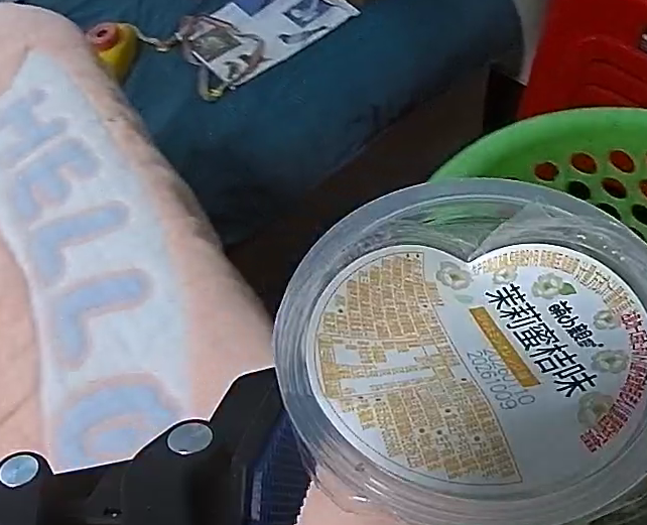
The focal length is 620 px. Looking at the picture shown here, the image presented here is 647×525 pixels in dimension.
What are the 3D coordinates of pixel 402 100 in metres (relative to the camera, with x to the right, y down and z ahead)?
(0.107, -0.225, 0.840)

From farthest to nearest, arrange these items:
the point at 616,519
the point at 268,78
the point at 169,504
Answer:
the point at 268,78
the point at 616,519
the point at 169,504

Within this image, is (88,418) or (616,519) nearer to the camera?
(88,418)

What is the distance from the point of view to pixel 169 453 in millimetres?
82

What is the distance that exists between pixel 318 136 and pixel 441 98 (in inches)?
9.75

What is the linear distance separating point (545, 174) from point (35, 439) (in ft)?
0.930

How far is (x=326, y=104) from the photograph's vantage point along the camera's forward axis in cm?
79.1

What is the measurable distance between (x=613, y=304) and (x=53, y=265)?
0.856 feet

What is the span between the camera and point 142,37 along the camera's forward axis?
90.5 cm

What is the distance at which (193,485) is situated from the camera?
77 mm

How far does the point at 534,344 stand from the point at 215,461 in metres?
0.051

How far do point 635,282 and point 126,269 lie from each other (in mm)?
232

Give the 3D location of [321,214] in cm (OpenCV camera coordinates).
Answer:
(-0.2, -6.5, 84.4)

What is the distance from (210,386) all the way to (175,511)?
0.561ft

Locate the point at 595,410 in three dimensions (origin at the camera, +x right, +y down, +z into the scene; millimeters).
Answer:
(39, 23, 85)

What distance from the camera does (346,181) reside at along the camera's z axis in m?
0.842

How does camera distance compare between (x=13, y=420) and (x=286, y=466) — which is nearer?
(x=286, y=466)

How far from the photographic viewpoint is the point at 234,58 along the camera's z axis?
846 millimetres

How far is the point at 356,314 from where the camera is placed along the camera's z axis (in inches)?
4.04

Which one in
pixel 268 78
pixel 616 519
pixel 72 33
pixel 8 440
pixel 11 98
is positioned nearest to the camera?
pixel 8 440

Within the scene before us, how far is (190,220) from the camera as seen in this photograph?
0.298 metres

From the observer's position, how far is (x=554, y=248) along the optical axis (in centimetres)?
10.1

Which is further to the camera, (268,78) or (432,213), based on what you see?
(268,78)
